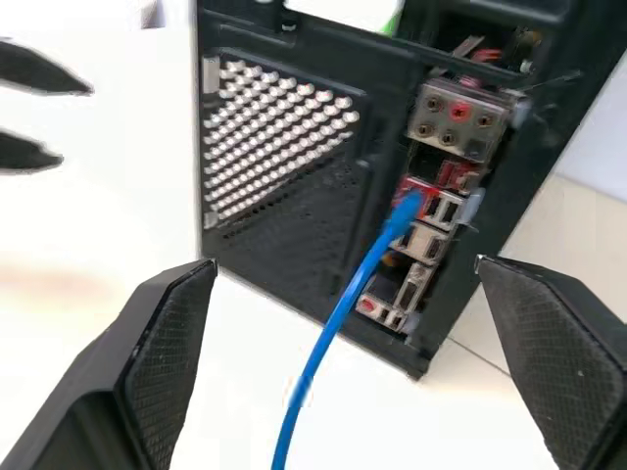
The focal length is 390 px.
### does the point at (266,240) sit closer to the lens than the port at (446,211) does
Nope.

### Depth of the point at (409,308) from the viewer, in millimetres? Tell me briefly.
Maybe 232 millimeters.

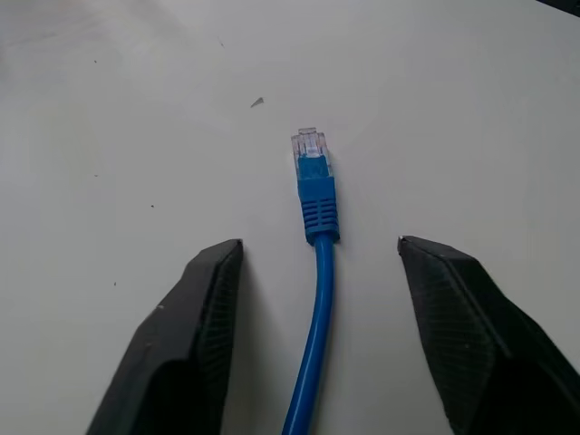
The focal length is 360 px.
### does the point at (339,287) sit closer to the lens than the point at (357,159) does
Yep.

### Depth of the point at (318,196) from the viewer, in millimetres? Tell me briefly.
Maybe 111 millimeters.

